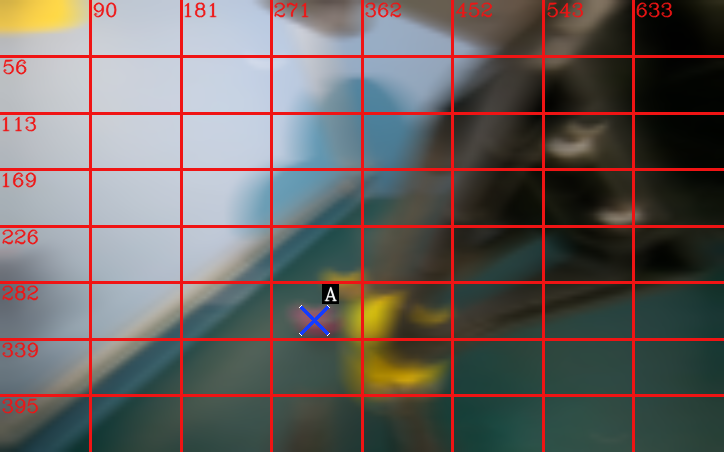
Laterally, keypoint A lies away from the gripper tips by 61mm to the left.
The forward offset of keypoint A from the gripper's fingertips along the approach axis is 217mm.
